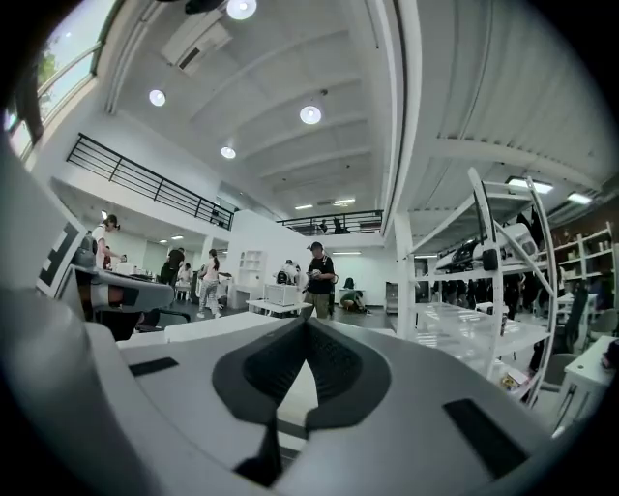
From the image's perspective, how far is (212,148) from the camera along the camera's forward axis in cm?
420.5

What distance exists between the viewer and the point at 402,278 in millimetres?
2304

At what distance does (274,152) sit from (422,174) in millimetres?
4849

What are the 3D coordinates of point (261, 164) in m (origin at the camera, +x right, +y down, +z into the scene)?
(-1.857, -3.232, 5.143)

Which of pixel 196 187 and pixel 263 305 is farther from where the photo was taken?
pixel 196 187

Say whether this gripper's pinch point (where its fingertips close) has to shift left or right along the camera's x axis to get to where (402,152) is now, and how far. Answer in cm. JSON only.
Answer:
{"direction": "right", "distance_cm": 112.9}

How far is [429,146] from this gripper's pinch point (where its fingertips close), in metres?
1.80

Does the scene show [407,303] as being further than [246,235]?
No

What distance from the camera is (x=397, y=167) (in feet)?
5.52

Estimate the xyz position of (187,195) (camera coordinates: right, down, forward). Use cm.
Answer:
(-400.2, -168.5, 382.8)

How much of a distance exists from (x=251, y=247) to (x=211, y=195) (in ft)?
8.58

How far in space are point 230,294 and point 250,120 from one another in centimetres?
533.1

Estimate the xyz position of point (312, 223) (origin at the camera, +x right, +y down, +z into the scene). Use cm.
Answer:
(15.5, -90.8, 565.7)

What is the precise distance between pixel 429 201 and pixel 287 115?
168.60 inches

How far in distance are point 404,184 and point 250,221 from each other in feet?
14.69

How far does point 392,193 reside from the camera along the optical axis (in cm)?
231.3

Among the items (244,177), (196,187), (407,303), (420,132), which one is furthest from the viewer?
(244,177)

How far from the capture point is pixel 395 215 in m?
2.55

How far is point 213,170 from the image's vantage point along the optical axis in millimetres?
4665

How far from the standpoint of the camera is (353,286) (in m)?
5.09

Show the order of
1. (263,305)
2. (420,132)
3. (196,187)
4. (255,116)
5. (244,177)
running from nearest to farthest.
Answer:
(420,132), (263,305), (255,116), (196,187), (244,177)

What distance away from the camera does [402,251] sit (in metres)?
2.34

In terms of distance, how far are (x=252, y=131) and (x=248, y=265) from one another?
4353 millimetres

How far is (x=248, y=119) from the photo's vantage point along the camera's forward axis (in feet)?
11.27

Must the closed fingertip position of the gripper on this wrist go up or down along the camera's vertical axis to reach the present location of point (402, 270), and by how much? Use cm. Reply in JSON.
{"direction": "down", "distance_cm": 38.0}

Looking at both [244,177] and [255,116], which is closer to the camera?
[255,116]

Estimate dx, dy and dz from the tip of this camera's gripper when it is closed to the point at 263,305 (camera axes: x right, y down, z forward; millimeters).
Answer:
(-574, 706, 1643)
